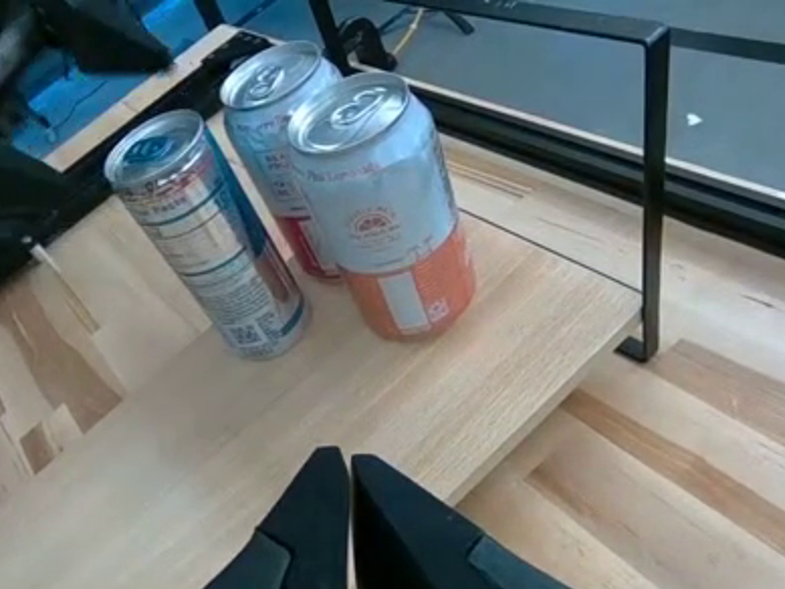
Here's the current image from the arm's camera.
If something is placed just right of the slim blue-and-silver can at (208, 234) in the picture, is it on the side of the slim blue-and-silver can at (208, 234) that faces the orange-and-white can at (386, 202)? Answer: Yes.
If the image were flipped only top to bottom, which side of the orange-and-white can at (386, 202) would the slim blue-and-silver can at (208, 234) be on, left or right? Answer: Left.
